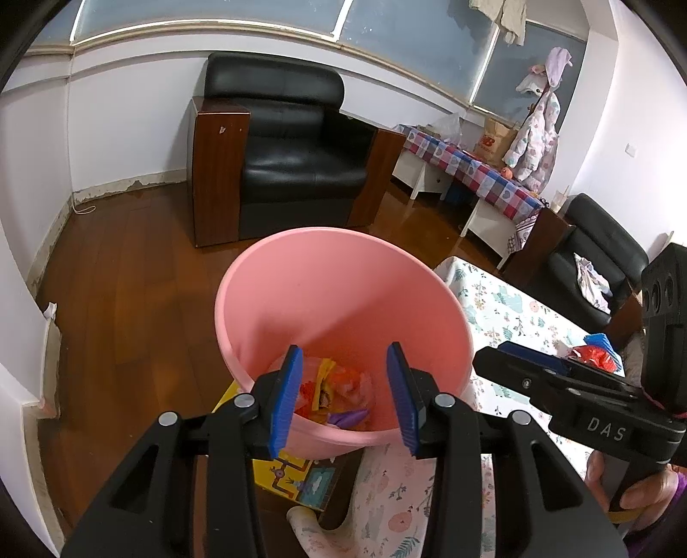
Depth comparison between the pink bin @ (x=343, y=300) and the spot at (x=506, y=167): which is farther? The spot at (x=506, y=167), by depth.
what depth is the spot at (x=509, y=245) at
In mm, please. I'd estimate 1366 mm.
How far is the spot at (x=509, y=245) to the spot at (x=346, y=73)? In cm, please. 148.9 cm or so.
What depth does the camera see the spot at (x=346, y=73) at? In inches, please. About 51.6 in from the camera.
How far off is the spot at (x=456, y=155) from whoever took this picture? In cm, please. It's roughly 152.8 cm from the lens.
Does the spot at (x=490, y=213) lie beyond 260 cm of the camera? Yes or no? No
